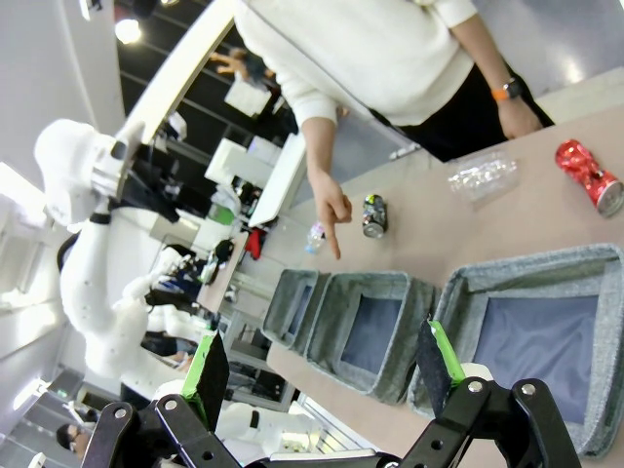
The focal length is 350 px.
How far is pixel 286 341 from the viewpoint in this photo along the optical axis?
1078 millimetres

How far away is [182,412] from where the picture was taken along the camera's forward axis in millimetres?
91

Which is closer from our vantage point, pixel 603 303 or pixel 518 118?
pixel 603 303

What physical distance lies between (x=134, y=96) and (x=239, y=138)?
1921mm

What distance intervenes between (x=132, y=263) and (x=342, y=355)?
18.927ft

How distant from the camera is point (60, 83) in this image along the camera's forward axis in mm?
2142

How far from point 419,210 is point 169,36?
5020 mm

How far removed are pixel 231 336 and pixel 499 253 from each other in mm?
2036

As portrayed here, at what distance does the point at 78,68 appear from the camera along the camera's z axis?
7.553 ft

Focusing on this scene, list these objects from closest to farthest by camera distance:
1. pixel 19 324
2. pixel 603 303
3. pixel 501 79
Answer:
pixel 603 303 → pixel 501 79 → pixel 19 324

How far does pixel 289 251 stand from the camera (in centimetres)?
418.0

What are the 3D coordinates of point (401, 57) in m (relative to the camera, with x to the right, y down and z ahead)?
(0.184, -0.369, 0.634)

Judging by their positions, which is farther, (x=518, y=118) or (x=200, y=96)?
(x=200, y=96)

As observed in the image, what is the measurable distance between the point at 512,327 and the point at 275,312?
0.803 meters

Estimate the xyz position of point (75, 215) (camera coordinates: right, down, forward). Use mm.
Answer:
(-372, -41, 485)

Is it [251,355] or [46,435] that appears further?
[46,435]

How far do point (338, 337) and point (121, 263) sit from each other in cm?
576.2

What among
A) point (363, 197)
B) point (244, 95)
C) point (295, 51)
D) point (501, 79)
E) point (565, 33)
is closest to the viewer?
point (501, 79)

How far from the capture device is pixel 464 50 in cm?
61.4

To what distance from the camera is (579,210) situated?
0.400 m

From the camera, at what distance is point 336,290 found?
32.46 inches

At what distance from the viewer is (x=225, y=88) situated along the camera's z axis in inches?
206.92

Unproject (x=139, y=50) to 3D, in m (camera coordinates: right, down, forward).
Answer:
(-2.415, -2.728, 4.187)
